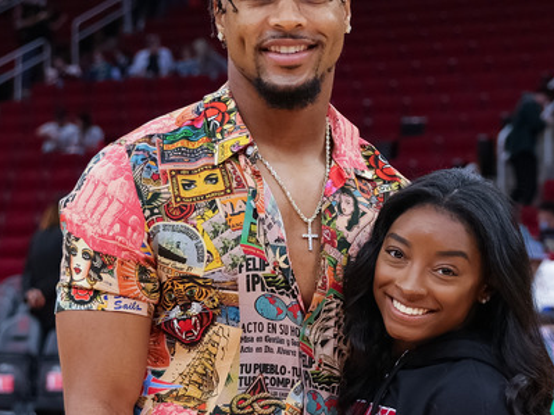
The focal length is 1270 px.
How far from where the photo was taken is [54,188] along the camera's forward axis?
1356cm

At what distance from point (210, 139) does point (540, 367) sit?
564mm

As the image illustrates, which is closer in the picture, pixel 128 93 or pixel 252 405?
pixel 252 405

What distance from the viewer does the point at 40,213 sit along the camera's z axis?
13273 mm

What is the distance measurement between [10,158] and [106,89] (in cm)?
154

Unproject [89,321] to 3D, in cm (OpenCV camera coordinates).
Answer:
(-23, 14, 159)

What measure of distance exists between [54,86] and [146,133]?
14497 mm

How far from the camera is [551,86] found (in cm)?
1257

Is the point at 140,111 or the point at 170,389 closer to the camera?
the point at 170,389

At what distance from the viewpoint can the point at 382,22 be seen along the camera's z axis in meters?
15.4

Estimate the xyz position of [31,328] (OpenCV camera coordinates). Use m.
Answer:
(-1.71, 0.84, 8.97)

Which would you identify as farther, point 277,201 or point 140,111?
point 140,111

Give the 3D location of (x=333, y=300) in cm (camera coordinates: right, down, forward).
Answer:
(8, 13, 179)

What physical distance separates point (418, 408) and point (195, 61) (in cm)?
1351

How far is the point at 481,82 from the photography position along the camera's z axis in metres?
13.2

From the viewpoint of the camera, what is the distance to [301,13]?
172 cm

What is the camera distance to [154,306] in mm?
1652

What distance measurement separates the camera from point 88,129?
1405 cm

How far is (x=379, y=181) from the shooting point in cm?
192

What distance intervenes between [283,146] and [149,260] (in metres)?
0.30

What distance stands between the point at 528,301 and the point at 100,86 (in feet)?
45.4
